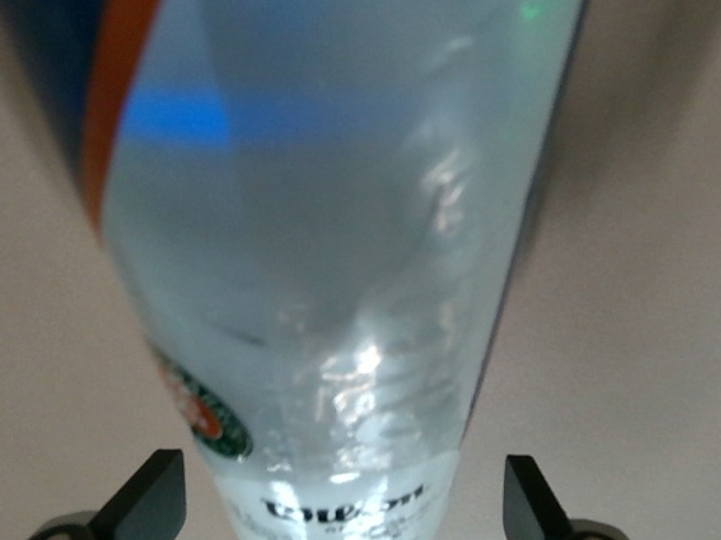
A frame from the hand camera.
Let me check the distance from the spot at pixel [53, 460] to the spot at pixel [423, 379]. Measure in cm. A rough figure will do. Spell it out.
=> twenty-three centimetres
Depth reading at the spot at pixel [53, 460] (cm)? A rough figure will do. Spell it out.
=> twenty-five centimetres
I'm checking: the spot at pixel [49, 90] further than 5.1 centimetres from the camera? Reply YES or NO.
=> YES
From where the camera is, is the spot at pixel [556, 217] the more distant one compared to the spot at pixel [104, 349]? Reply YES or NO.
=> NO
How far off is the spot at pixel [423, 379] from whoever took this picture (cm)? A rough figure will do. Spell it out.
=> eight centimetres
What distance is the spot at pixel [62, 37] from the camera at (cm)? A rough figure will do. Spell it out.
=> eleven centimetres
Estimate the distance from the camera to the spot at pixel [718, 160]. Measure in cm. A rough figure will do. Spell it out.
=> fourteen centimetres
